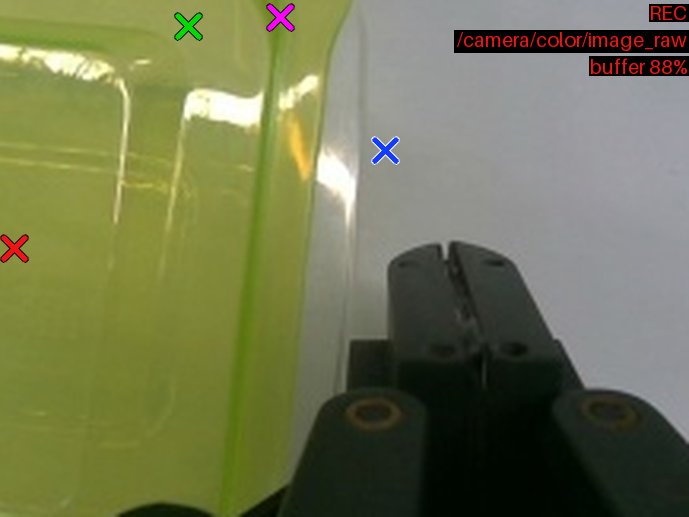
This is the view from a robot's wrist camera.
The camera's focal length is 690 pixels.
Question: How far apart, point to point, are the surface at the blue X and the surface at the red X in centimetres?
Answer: about 7.7 cm

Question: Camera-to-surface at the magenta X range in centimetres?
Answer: about 14.2 cm

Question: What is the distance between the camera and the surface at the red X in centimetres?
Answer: about 14.2 cm

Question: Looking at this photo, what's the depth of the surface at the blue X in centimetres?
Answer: about 14.2 cm

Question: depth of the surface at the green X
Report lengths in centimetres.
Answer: about 14.6 cm

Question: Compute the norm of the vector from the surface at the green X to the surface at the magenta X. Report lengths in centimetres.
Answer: about 2.0 cm

